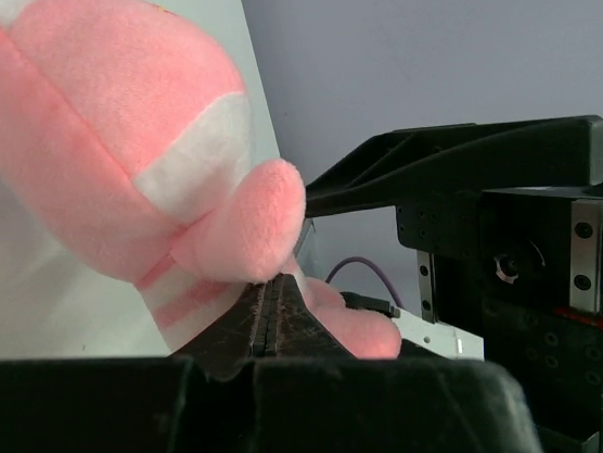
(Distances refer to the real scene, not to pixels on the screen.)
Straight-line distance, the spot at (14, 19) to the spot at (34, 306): 15.6 cm.
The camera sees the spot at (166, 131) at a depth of 12.3 cm.
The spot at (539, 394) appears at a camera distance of 17.6 cm.
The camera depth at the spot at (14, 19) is 11.5 cm.
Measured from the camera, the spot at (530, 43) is 52.3 cm away.
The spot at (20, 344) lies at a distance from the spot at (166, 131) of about 16.0 cm.
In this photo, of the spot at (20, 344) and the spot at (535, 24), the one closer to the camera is the spot at (20, 344).
